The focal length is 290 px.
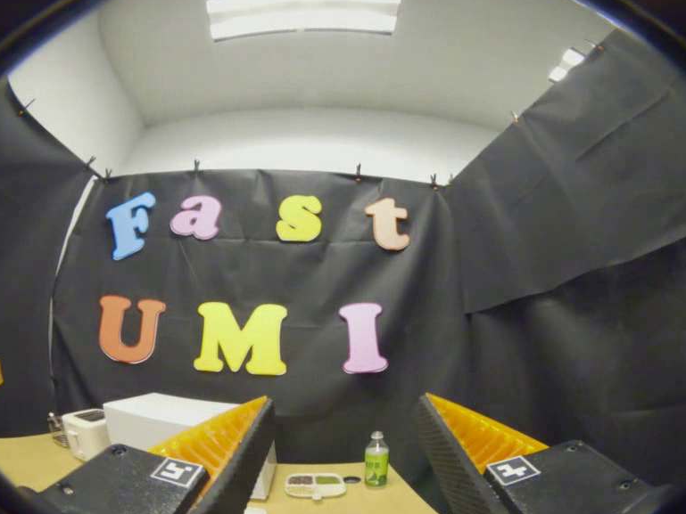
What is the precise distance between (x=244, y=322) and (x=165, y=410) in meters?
0.50

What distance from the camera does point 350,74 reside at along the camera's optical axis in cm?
188.2

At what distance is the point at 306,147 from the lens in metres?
1.89

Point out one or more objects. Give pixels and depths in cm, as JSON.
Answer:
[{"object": "small compartmented tray", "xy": [316, 485], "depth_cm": 53.8}, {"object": "green bottle", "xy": [376, 460], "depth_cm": 55.0}]

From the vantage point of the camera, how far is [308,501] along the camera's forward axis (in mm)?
443

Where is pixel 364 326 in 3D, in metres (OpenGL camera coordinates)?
(0.082, -0.294, -1.037)

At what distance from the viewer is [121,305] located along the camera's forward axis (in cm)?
89.3

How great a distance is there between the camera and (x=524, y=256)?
0.83m

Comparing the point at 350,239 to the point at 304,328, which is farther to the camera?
the point at 350,239

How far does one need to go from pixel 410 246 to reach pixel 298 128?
4.817 feet

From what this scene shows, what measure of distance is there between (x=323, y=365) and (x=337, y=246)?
1.797 feet

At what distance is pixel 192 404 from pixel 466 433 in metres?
0.86

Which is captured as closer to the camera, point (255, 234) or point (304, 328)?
point (304, 328)

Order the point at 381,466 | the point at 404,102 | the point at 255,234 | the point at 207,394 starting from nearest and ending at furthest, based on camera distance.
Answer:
the point at 381,466 < the point at 207,394 < the point at 255,234 < the point at 404,102

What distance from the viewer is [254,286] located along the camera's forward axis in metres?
1.07

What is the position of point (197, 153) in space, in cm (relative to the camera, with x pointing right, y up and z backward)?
(-105.8, 90.5, -180.8)

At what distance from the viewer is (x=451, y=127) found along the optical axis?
2267 millimetres

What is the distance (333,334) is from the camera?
101.9 centimetres
